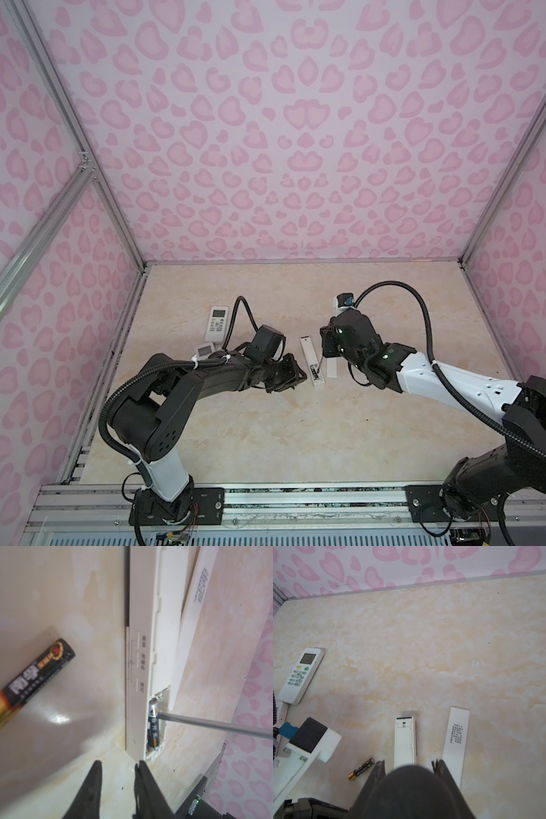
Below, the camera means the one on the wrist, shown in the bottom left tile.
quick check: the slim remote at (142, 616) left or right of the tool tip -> My answer: right.
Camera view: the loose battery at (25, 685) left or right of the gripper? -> My answer: left.
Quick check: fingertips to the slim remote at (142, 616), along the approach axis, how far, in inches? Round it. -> About 1 inch, forward only.
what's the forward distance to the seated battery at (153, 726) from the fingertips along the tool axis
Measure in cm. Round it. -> About 3 centimetres along the axis.
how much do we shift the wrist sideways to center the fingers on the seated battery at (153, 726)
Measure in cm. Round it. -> That's 3 centimetres to the right.
